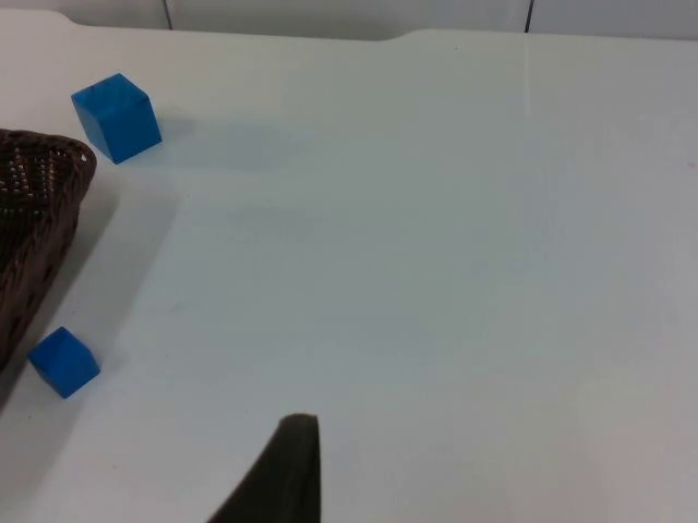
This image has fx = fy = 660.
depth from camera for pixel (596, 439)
Around 42.1 cm
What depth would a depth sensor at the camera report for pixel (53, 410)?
Around 43.7 cm
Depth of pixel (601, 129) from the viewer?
Around 62.7 cm
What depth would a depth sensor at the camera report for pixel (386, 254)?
Around 52.6 cm
